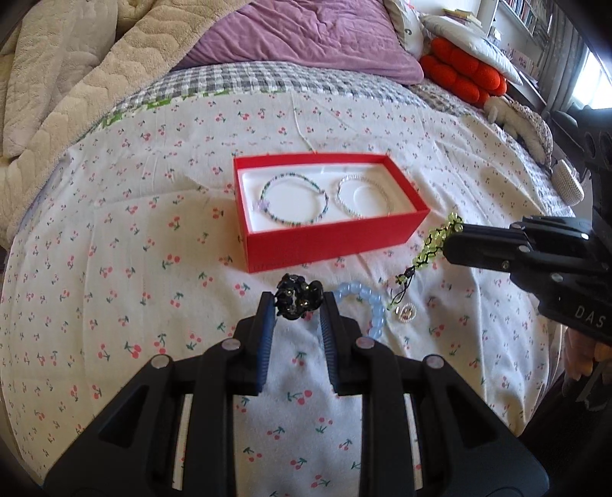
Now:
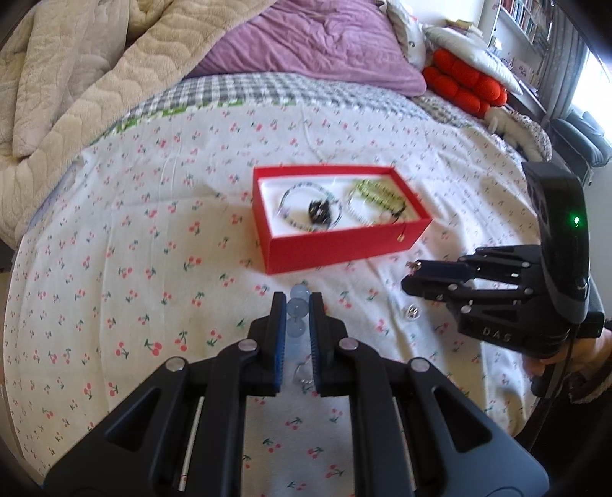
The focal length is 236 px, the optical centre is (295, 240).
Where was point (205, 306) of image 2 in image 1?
[184, 306]
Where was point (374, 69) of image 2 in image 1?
[369, 57]
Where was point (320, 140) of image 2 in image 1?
[311, 129]
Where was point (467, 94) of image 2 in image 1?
[465, 83]
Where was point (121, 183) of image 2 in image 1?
[104, 179]
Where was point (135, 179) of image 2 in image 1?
[118, 175]
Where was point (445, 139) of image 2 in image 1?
[443, 127]
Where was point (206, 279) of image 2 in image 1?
[185, 278]
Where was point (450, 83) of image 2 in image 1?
[448, 72]
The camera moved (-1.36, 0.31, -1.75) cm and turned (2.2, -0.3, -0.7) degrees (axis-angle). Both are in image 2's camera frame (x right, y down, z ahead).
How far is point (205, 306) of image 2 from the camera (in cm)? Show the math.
In image 1: (184, 306)
Lens distortion: too large to triangulate
Depth by eye ≈ 18.9 cm
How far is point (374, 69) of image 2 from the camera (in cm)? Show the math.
In image 1: (369, 57)
Lens distortion: too large to triangulate
Depth by eye ≈ 54.8 cm
